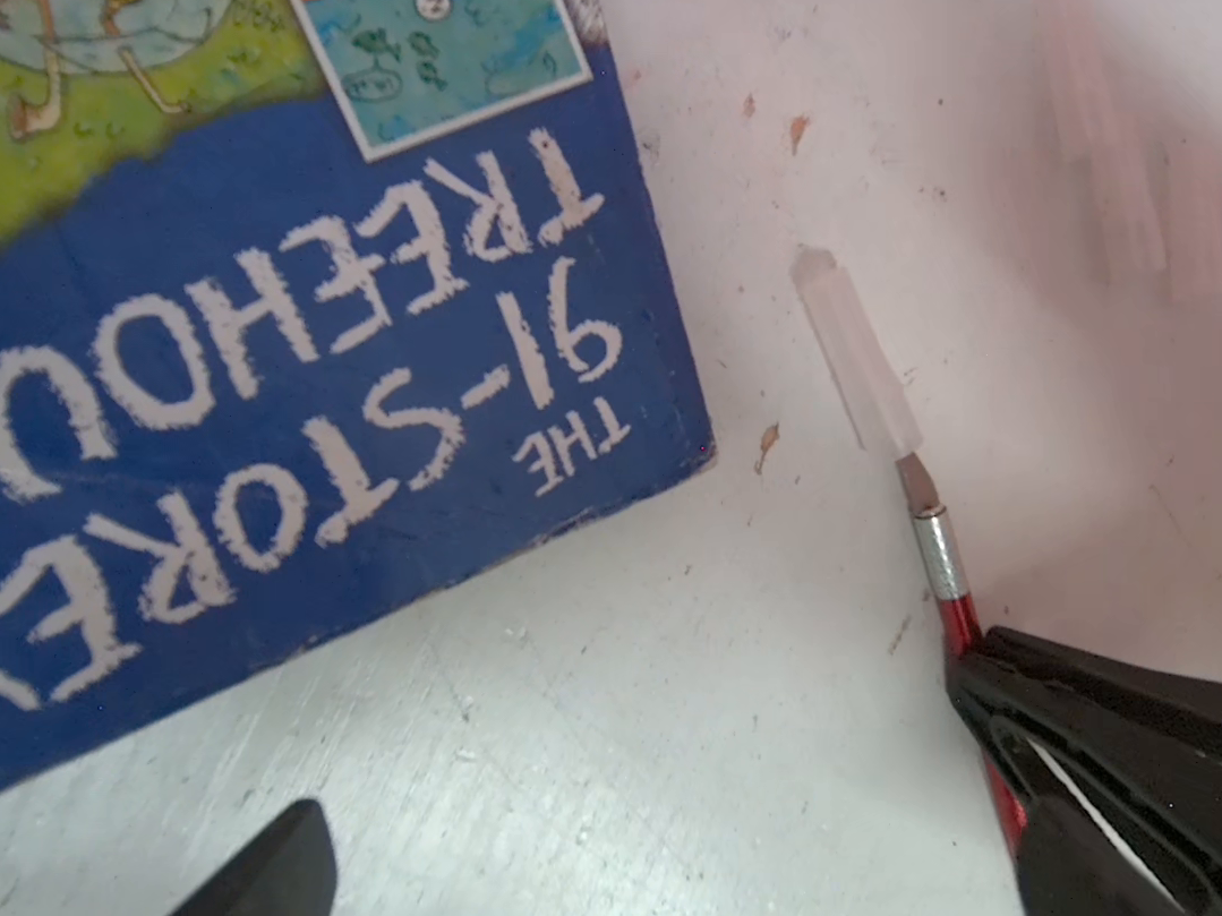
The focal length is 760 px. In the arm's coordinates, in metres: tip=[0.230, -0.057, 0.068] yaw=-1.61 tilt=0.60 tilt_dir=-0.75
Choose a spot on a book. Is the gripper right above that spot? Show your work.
Book: at (112, 339)
Where the gripper would land: (553, 690)
Error right in the picture ~ -0.062 m
Error up in the picture ~ 0.061 m
Picture right, in the arm's axes = (cos(yaw), sin(yaw)) = (cos(-1.61), sin(-1.61)) = (-0.039, -0.999)
Picture up, in the arm's axes = (-sin(yaw), cos(yaw)) = (0.999, -0.039)
Move = error right * picture right + error up * picture up = -0.062 * (-0.039, -0.999) + 0.061 * (0.999, -0.039) = (0.063, 0.060) m
Target = tip + move = (0.230, -0.057) + (0.063, 0.060) = (0.293, 0.003) m
Distance to move = sqrt(0.063**2 + 0.060**2) = 0.087 m
Lined up (within 0.02 m)? 0.087 >= 0.02, so no
